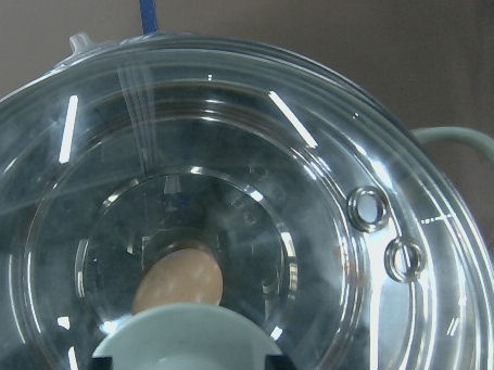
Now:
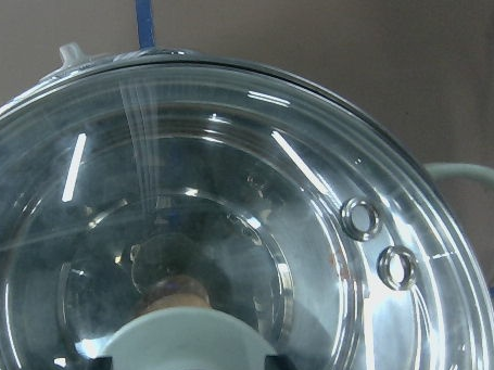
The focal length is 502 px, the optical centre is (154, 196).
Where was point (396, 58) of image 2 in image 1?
[390, 35]
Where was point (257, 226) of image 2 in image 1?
[260, 195]
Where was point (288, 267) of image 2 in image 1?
[291, 233]
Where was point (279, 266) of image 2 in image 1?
[282, 233]
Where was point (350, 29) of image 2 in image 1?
[343, 10]
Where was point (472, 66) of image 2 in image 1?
[464, 40]
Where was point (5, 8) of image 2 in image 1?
[17, 5]
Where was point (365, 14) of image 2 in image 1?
out of view
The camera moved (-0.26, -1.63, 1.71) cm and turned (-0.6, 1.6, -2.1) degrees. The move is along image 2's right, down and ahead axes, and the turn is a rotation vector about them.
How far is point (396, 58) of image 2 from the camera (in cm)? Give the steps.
Match in image 1: (390, 35)
Lens distortion: small
With the camera's turn undone = (390, 35) rotated by (0.6, -1.6, 2.1) degrees = (380, 40)
Disparity in y = 40 - 58 = -18 px
Pixels from centre = 40 - 196 = -156 px
Depth = (focal length * move down - pixels from centre * move ahead) / disparity = (502 * (-1.63) - (-156) * 1.71) / (-18) = (-818.26 - (-266.76)) / (-18) = -551.5 / (-18) = 30.6 cm
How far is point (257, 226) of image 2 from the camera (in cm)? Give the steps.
Match in image 1: (260, 195)
Lens distortion: small
With the camera's turn undone = (260, 195) rotated by (0.6, -1.6, 2.1) degrees = (246, 193)
Disparity in y = 193 - 226 = -33 px
Pixels from centre = 193 - 196 = -3 px
Depth = (focal length * move down - pixels from centre * move ahead) / disparity = (502 * (-1.63) - (-3) * 1.71) / (-33) = (-818.26 - (-5.13)) / (-33) = -813.13 / (-33) = 24.6 cm
